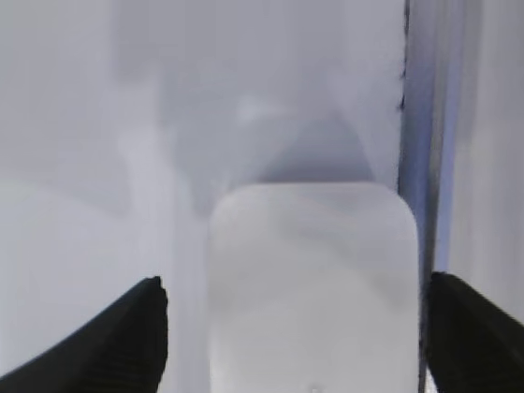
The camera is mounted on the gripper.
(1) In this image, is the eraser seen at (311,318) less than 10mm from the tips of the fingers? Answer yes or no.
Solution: no
